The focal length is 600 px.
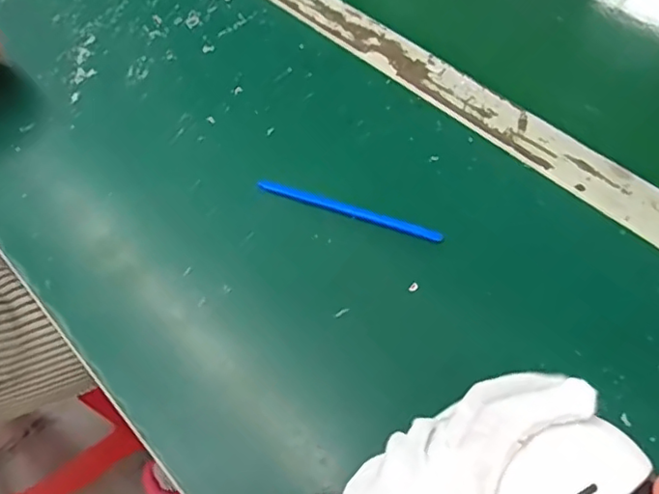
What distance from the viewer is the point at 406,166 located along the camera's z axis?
42.4 cm

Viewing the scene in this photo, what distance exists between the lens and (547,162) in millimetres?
417

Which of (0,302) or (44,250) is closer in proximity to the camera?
(44,250)

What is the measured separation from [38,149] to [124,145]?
2.77 inches

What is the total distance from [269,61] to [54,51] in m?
0.20

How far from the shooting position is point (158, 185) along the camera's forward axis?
0.43 metres

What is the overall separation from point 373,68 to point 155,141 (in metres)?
0.18

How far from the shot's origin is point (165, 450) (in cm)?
33.5

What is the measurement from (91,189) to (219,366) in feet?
0.58

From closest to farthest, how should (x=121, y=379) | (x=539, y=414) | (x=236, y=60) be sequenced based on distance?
(x=539, y=414) < (x=121, y=379) < (x=236, y=60)

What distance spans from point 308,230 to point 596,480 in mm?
229

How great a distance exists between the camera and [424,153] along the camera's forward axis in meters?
0.43

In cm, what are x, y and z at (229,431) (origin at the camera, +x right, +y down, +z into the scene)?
(-5.6, 10.3, 33.4)

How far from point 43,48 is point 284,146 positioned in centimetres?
25.7

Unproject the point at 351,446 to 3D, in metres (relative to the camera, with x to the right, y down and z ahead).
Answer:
(0.012, 0.107, 0.322)

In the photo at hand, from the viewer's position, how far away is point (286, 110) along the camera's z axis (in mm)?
465

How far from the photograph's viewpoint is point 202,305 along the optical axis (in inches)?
14.80

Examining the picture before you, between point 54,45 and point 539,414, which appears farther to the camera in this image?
point 54,45

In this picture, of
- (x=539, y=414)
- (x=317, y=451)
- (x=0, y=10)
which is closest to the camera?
(x=539, y=414)

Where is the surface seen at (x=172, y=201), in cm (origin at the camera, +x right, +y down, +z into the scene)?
(-11.2, -3.3, 42.7)

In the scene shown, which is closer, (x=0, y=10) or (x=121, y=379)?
(x=121, y=379)

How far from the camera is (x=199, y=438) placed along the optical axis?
335 mm

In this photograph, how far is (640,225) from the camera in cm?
38.3
